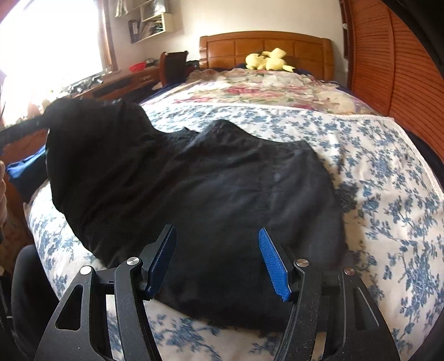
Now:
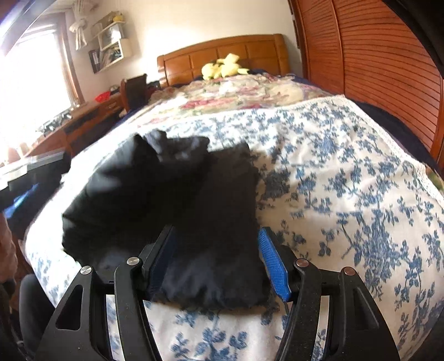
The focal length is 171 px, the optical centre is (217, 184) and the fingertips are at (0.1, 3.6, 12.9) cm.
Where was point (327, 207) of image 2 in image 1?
[388, 231]
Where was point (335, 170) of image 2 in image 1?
[395, 196]
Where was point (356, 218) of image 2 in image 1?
[413, 247]
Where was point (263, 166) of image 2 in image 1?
[331, 175]
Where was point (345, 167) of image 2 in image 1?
[401, 194]
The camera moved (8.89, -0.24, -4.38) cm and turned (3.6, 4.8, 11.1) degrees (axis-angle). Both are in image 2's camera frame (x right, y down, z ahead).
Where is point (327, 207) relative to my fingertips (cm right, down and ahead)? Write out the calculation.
In image 1: (388, 231)
Lens distortion: too large to triangulate
Depth by eye ≈ 21.0 cm
Right of the camera ≈ 16.1 cm
Down from the camera ≈ 3.4 cm
From the fingertips = (right, down, depth) - fingertips = (16.1, 3.4, 21.0) - (0.1, 3.6, 12.9) = (16.0, -0.2, 8.1) cm
Between the fingers? no
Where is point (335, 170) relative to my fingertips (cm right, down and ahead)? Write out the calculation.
In image 1: (395, 196)
Lens distortion: too large to triangulate
Depth by eye ≈ 24.1 cm
Right of the camera ≈ 20.2 cm
Down from the camera ≈ -2.3 cm
From the fingertips = (right, down, depth) - fingertips = (20.2, -2.3, 24.1) - (0.1, 3.6, 12.9) = (20.1, -5.9, 11.2) cm
Between the fingers? no
